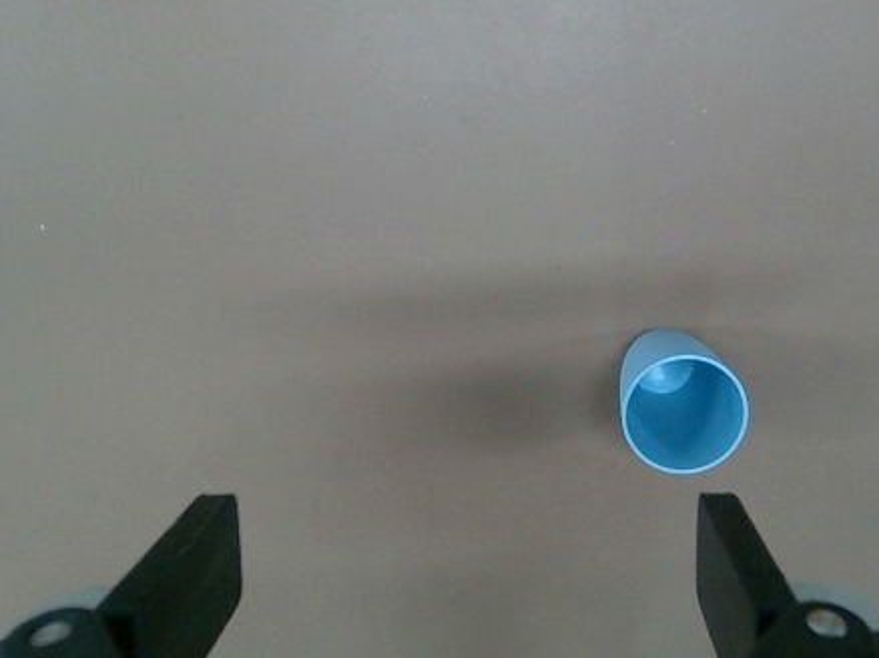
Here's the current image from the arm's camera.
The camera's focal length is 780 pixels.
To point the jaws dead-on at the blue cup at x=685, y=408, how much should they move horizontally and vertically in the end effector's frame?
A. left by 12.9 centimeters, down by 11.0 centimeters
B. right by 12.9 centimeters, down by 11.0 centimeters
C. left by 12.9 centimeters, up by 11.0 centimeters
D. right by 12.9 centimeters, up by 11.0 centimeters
B
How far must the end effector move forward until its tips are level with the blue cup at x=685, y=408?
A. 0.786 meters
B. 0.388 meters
B
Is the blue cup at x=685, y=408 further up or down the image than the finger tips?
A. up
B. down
A
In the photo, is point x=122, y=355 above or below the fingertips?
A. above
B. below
A
